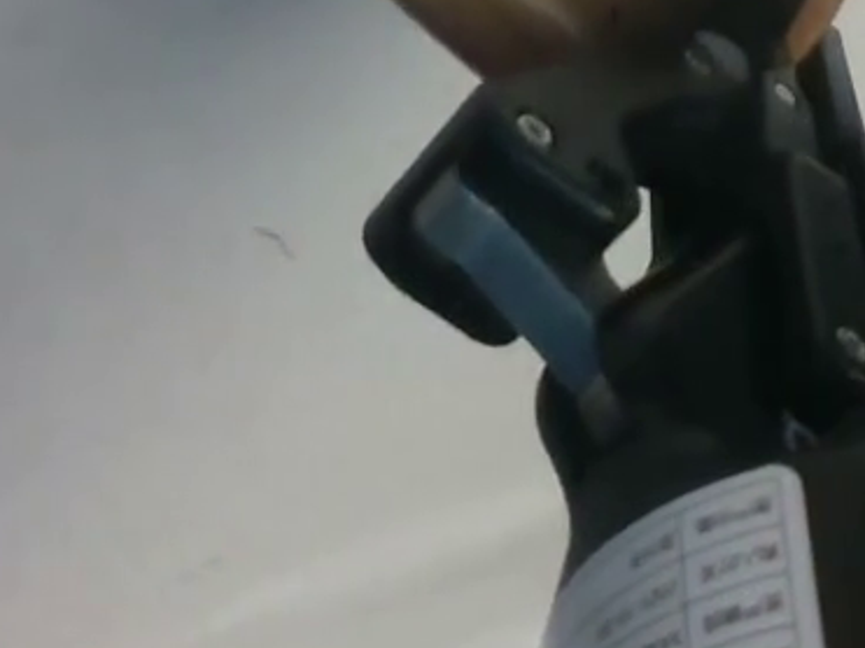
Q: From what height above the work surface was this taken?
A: 27.1 cm
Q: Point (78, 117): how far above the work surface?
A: 0.0 cm
